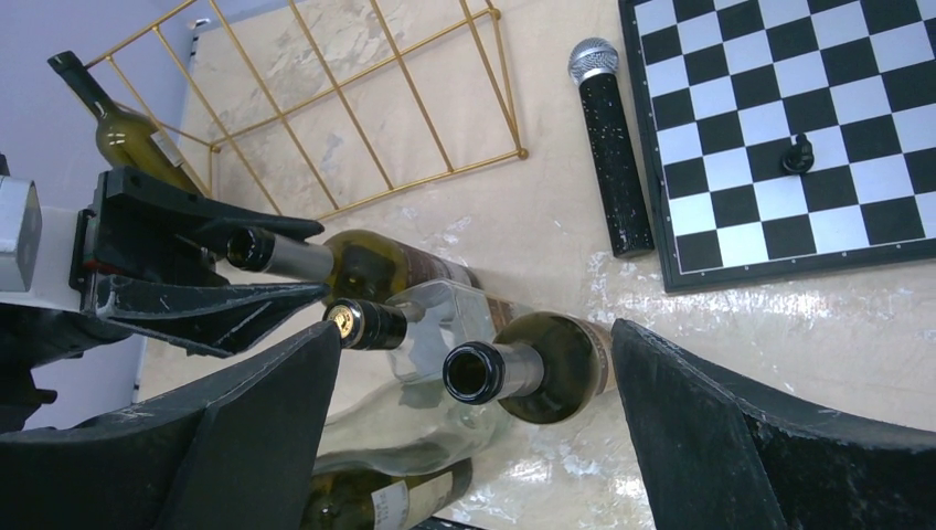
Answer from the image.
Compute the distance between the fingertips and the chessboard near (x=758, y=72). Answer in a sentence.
Distance is 44.0 cm.
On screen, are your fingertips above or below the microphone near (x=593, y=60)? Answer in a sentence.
In the camera image, the fingertips are below the microphone near (x=593, y=60).
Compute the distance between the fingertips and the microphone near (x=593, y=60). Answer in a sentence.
Distance is 42.3 cm.
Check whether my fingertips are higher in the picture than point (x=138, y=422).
Yes.
